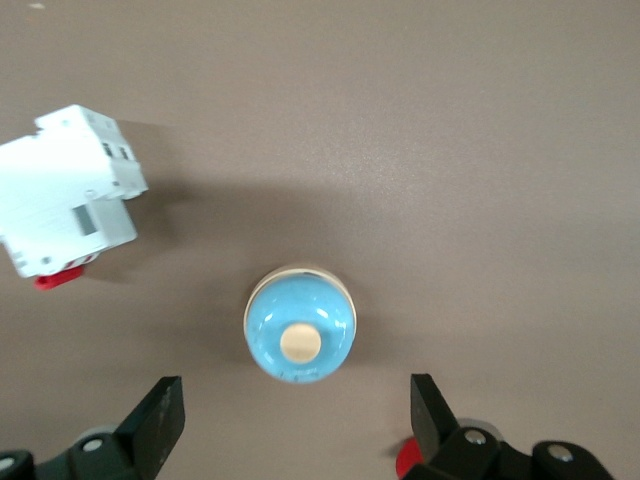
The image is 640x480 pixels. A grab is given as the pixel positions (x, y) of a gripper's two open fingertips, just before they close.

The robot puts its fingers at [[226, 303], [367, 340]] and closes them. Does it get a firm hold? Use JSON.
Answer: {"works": true}

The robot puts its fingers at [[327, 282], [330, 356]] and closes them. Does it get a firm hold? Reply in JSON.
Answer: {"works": false, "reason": "too_narrow"}

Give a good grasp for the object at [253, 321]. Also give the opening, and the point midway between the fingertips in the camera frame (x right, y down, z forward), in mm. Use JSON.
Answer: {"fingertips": [[224, 317], [370, 322]], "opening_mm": 82, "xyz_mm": [-13, 44, 218]}

